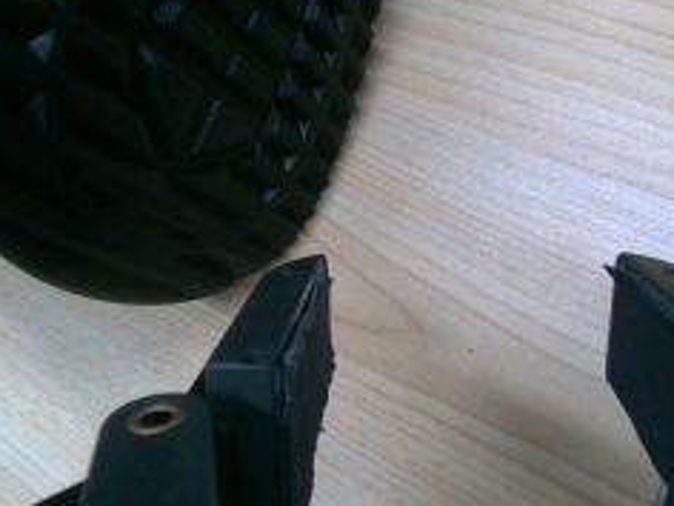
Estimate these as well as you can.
### I want to know how far the spot at pixel (664, 338) is from the camera.
8 centimeters.

### Camera-to-spot at pixel (375, 390) range?
14 centimeters.

### how far away is the spot at pixel (7, 318) from the camera in this shot
18 centimeters.

### I want to know how far the spot at pixel (12, 121) is from the camera.
10 centimeters.

### what depth is the spot at pixel (415, 21) at
18 centimeters.

